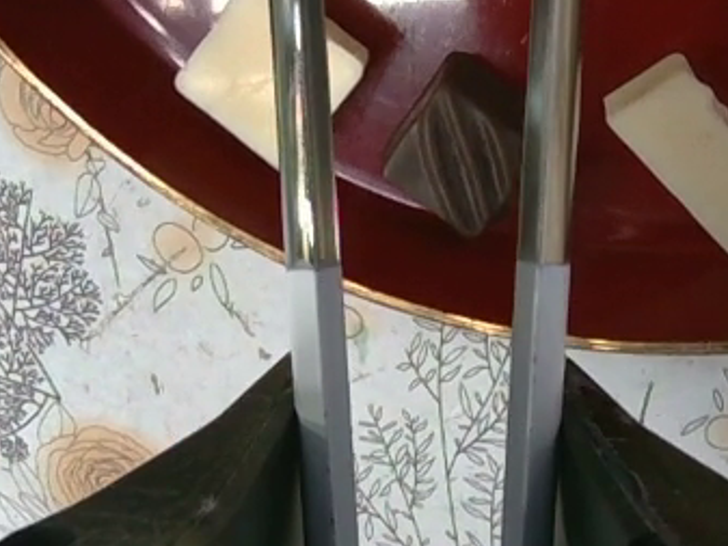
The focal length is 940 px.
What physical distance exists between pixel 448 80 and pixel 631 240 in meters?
0.05

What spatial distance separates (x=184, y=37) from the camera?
190 millimetres

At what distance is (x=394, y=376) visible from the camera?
0.709ft

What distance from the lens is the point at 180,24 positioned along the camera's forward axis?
18.9 cm

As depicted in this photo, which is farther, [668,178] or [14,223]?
[14,223]

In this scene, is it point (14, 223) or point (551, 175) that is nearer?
point (551, 175)

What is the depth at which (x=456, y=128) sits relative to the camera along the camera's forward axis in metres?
0.17

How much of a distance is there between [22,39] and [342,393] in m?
0.10

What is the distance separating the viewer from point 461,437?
218 millimetres

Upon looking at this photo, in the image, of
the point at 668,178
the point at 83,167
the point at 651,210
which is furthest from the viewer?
the point at 83,167

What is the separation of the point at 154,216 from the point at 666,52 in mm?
117

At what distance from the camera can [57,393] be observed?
245mm

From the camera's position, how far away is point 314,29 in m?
0.11

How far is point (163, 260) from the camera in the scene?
0.720 ft

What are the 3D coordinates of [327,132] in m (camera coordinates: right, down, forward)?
(-0.004, -0.017, 0.111)

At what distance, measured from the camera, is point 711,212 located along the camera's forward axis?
157mm

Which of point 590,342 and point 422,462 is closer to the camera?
point 590,342

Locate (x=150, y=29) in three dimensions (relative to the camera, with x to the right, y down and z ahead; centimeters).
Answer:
(-4.3, -4.9, 19.0)

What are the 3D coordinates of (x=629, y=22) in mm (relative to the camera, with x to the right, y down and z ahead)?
(48, -45, 164)

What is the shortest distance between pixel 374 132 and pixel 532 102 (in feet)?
0.25

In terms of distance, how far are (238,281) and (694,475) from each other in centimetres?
14.1

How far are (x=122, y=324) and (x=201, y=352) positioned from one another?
0.02 m

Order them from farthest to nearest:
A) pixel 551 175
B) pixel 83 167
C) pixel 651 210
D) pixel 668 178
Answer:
pixel 83 167 > pixel 651 210 > pixel 668 178 > pixel 551 175
